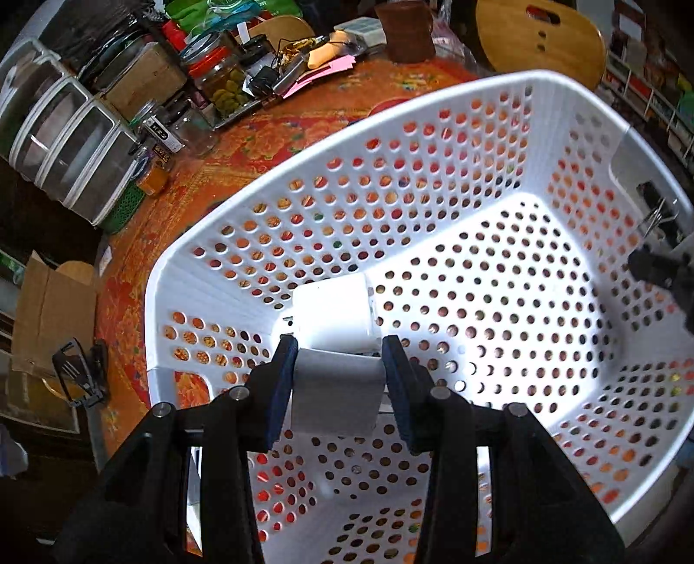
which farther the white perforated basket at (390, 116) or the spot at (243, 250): spot at (243, 250)
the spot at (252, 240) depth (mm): 157
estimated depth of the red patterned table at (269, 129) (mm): 381
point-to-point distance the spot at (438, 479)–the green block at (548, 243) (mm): no green block in view
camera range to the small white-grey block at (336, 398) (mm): 111
